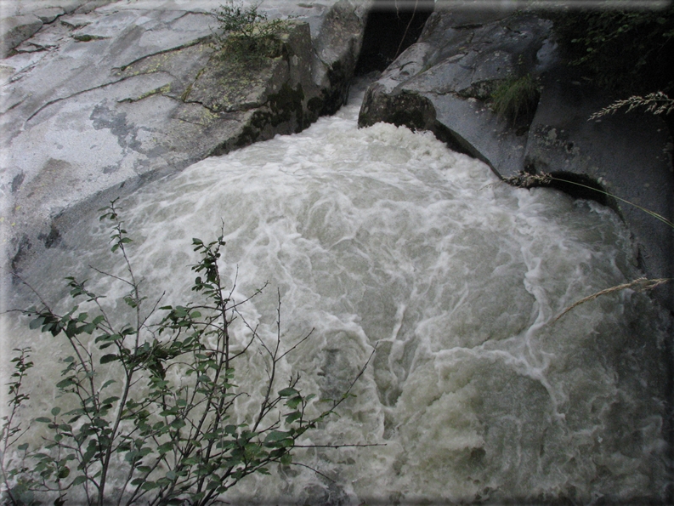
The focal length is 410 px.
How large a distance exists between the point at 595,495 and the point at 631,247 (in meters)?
1.83

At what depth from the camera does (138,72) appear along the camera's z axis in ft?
17.4

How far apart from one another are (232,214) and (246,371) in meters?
1.49

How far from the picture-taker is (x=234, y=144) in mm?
4659

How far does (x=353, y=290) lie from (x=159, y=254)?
5.20 ft

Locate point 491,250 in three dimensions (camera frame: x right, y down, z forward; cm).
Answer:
(118, -2, 311)

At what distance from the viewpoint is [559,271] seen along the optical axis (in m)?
2.87

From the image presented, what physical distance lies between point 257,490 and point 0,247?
3.23 metres

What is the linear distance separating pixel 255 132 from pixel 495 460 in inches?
162

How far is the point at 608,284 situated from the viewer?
9.10 ft

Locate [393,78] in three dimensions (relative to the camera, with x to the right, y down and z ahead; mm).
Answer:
(716, -2225, 5216)

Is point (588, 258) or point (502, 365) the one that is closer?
point (502, 365)

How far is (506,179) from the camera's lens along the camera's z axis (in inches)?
148

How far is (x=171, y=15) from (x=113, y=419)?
627 cm

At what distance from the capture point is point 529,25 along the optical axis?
488 cm

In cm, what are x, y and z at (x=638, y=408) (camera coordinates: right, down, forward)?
(166, 86, 225)

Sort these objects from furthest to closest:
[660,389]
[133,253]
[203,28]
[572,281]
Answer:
[203,28] > [133,253] > [572,281] > [660,389]

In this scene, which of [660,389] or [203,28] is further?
[203,28]

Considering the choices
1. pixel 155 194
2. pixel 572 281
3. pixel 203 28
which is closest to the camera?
pixel 572 281

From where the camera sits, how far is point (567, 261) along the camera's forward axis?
293cm

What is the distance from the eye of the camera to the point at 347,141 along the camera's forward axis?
4926 millimetres

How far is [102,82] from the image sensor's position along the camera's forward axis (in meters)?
5.19
